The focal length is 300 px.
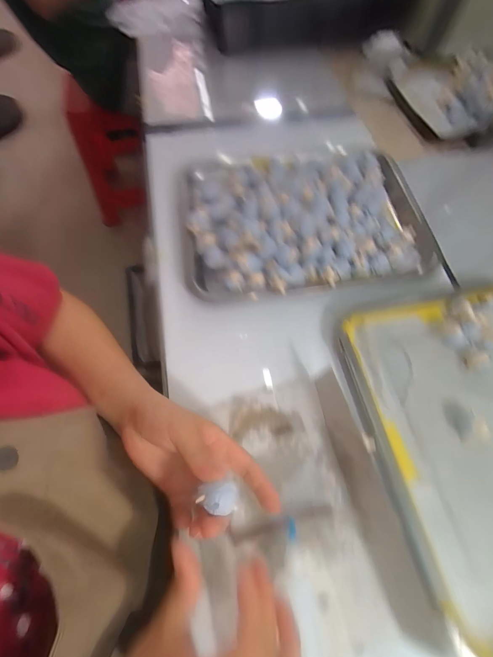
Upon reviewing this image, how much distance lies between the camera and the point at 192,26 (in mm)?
781

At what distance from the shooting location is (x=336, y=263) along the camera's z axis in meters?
0.395

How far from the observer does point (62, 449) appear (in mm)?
213

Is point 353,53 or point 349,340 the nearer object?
point 349,340

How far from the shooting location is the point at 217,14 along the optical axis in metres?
0.679

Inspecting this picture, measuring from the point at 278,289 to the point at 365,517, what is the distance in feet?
0.839

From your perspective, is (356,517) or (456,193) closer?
(356,517)

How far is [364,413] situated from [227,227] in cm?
28.4

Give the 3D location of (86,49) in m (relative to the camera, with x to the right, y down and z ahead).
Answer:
(-0.431, -0.754, 0.801)

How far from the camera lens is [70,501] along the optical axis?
0.676 ft

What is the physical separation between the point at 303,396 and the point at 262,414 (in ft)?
0.172

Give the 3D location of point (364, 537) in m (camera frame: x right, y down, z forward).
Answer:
(0.108, 0.191, 0.271)

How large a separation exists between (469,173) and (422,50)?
0.459m

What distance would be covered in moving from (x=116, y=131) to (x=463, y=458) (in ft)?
5.005

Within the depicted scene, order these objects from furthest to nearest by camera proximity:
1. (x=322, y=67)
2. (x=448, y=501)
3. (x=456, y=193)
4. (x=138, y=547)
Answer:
(x=322, y=67) → (x=456, y=193) → (x=448, y=501) → (x=138, y=547)

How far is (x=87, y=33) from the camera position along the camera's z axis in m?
0.761

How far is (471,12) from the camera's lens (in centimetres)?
63.3

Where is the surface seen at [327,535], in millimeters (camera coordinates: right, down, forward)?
(76, 194, 278)

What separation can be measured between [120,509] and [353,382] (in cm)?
26.0

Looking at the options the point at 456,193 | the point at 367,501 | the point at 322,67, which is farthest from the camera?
the point at 322,67

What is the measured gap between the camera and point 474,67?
62.7 cm

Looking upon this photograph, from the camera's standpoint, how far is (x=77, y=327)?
1.095ft

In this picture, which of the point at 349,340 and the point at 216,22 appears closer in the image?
the point at 349,340
